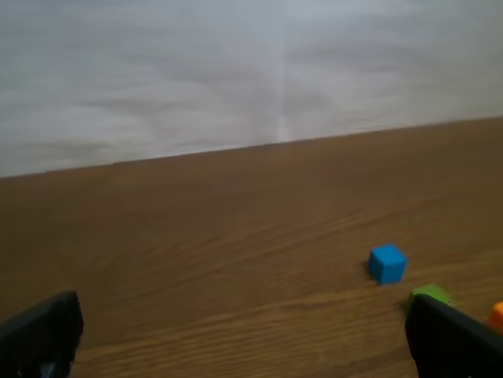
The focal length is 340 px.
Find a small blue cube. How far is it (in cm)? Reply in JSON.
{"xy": [388, 261], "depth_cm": 33.5}
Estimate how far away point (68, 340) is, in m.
0.093
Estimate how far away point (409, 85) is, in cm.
69.6
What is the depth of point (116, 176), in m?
0.569
